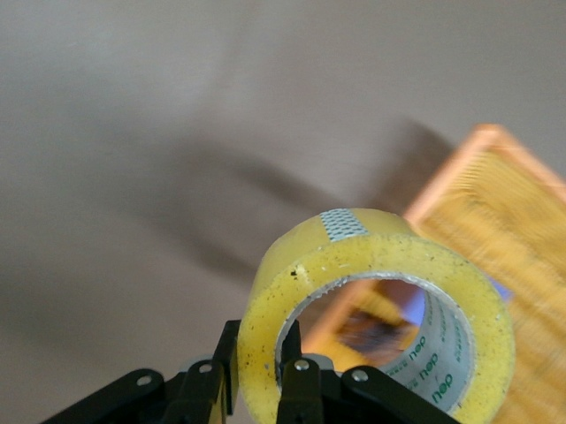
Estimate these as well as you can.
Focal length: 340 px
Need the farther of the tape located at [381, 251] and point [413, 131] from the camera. point [413, 131]
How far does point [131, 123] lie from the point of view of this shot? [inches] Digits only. 12.5
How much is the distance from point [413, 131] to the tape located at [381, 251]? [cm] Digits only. 22.7
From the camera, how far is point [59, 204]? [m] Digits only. 0.328
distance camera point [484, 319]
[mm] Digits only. 126
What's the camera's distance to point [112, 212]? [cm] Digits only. 32.8
